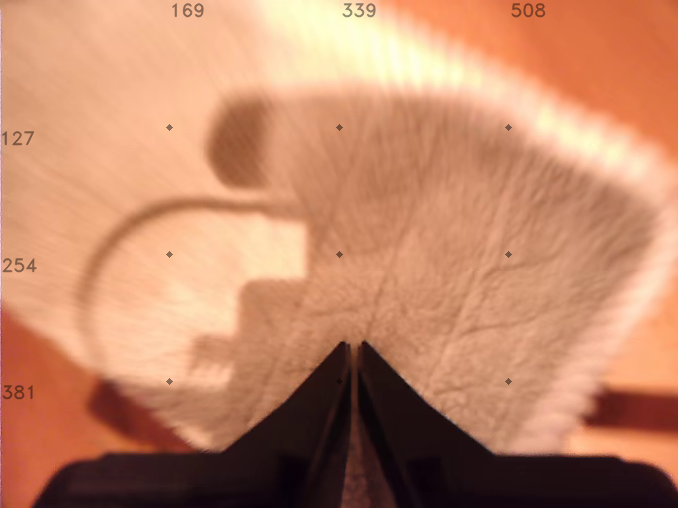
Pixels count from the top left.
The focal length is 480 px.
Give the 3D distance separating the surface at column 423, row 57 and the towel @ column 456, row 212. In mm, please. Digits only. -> 50
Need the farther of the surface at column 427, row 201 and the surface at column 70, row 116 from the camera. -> surface at column 70, row 116
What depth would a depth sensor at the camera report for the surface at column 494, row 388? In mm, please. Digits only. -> 138
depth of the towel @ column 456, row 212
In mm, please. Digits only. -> 144
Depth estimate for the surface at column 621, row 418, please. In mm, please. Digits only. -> 131
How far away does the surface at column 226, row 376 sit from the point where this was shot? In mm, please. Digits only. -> 153
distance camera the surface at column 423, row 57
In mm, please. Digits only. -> 150
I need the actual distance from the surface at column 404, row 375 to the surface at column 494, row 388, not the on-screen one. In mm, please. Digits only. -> 26
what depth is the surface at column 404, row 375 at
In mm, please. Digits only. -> 143
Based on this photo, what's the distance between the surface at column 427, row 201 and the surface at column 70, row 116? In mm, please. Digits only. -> 128
